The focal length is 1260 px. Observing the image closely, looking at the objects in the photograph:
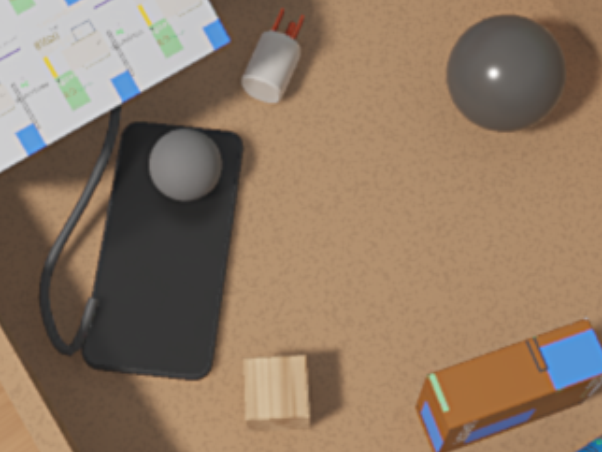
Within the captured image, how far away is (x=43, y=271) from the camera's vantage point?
2.269 feet

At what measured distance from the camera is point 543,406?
2.086 feet

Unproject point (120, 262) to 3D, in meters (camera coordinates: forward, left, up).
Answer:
(0.698, 0.100, -0.020)

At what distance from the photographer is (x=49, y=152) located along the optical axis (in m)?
0.731

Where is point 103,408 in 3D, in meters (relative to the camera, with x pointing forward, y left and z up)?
(0.678, 0.106, -0.098)

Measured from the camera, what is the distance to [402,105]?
2.432 feet

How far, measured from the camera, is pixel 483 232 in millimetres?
713

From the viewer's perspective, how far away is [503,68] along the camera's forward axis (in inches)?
26.72

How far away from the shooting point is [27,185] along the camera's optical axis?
723 mm

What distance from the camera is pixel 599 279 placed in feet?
2.307
